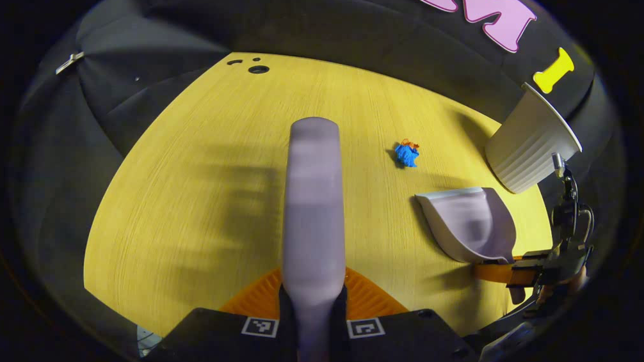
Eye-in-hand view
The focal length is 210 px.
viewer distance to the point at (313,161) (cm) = 13
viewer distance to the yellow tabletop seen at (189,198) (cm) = 21
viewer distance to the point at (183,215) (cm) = 20
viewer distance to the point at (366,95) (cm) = 41
